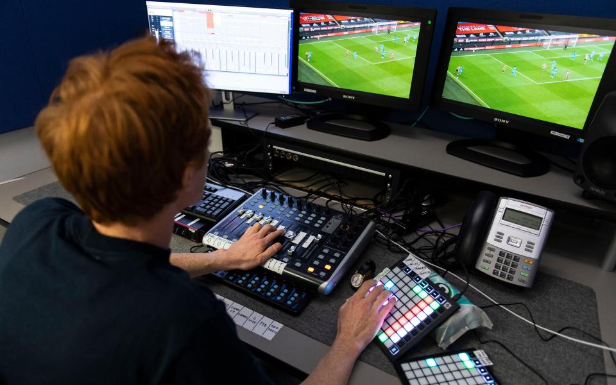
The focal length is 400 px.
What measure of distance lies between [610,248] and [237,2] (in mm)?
1781

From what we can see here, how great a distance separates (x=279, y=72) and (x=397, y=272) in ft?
3.16

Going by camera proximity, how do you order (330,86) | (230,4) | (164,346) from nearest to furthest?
(164,346), (330,86), (230,4)

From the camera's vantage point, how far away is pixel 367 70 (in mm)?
1452

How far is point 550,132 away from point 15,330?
1.36 metres

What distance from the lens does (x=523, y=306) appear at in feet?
3.25

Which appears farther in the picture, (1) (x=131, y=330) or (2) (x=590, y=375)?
(2) (x=590, y=375)

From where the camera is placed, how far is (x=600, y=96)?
1.09m

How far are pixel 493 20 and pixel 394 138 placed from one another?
48 cm

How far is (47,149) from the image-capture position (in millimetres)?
571

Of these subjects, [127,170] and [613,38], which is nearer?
[127,170]

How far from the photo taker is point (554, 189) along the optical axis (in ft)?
3.74

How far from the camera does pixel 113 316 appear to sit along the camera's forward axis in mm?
533

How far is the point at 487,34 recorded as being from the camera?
1.24 m

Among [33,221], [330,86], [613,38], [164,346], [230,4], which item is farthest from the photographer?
[230,4]

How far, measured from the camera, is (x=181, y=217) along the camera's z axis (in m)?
1.26

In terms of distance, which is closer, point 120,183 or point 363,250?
point 120,183

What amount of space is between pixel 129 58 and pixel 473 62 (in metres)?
1.10

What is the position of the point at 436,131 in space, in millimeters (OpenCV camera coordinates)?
(506, -238, 1559)

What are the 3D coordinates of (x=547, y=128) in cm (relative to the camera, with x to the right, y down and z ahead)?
(72, -19, 119)

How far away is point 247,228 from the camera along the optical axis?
1.17 m

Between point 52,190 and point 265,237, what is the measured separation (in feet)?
2.99

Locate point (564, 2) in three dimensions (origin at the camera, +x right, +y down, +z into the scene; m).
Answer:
(0.83, -0.61, 1.28)
